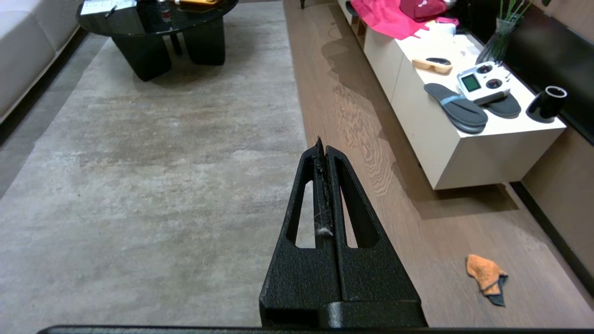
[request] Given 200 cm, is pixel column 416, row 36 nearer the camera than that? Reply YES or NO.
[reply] YES
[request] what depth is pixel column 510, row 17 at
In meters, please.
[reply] 1.129 m
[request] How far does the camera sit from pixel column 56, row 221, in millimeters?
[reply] 1290 mm
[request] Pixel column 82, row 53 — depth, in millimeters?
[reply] 2230 mm
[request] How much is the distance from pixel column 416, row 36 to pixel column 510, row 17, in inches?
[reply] 15.7 in
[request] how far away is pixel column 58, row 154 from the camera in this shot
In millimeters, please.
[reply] 1551 mm
